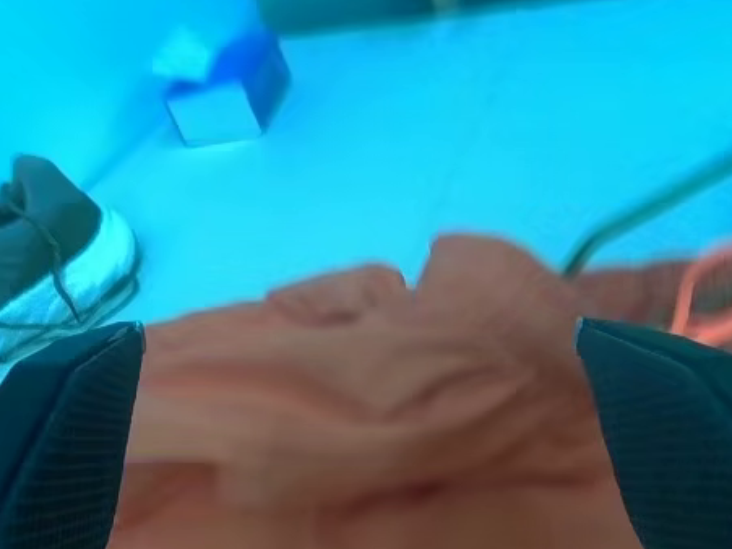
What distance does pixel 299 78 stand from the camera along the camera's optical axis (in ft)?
2.390

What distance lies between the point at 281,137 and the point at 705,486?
592 mm

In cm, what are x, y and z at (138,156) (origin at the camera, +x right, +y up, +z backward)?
(-25.1, 13.1, -69.3)

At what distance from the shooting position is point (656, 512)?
8.7 centimetres

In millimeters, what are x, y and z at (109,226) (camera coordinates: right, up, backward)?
(-200, 38, -487)

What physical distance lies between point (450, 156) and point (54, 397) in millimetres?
471

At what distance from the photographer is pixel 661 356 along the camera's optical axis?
85mm

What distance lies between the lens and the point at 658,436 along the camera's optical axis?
0.086 meters

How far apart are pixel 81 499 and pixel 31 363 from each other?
0.018 meters

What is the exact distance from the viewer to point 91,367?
3.10 inches

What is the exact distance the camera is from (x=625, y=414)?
9.5 centimetres

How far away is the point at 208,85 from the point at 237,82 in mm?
33

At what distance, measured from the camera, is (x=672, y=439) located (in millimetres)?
82

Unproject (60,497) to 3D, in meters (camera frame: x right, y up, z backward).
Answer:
(-0.033, -0.025, -0.067)

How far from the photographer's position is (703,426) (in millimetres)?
76

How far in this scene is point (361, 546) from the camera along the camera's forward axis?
0.247 m
